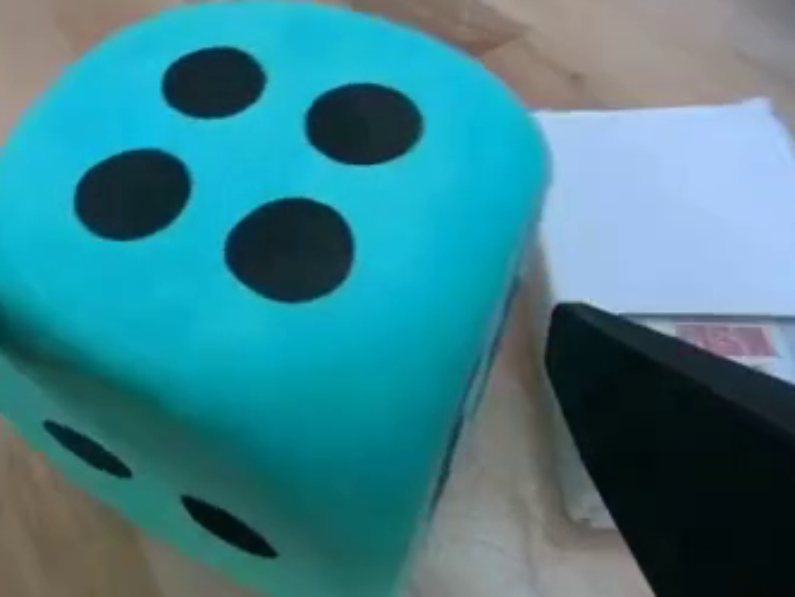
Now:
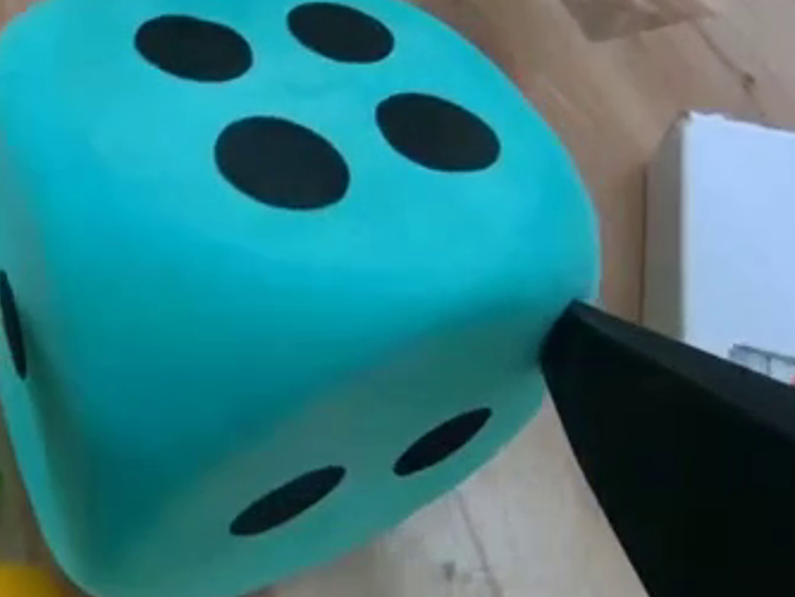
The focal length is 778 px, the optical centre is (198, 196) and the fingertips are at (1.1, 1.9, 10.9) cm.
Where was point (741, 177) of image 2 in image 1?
[595, 159]
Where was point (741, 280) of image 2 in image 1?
[612, 251]
